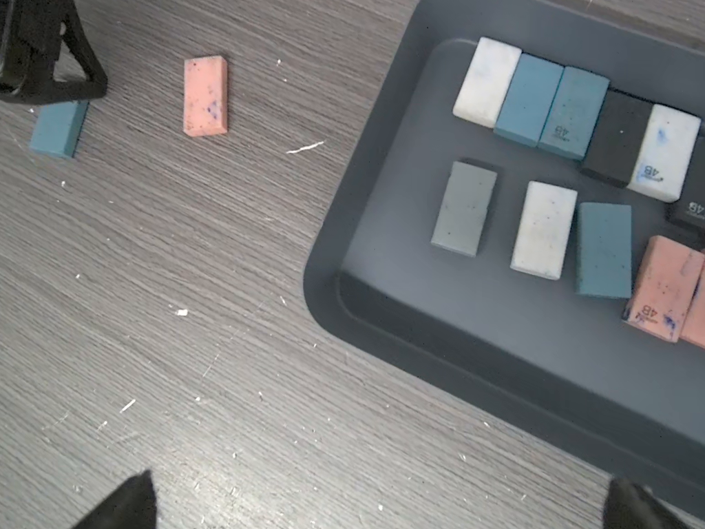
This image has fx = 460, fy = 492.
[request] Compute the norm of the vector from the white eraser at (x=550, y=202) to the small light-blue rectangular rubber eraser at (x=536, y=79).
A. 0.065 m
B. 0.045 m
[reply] A
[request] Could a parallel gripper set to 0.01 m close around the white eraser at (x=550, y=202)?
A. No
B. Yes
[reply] A
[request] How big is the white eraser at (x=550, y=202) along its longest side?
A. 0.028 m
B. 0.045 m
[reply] B
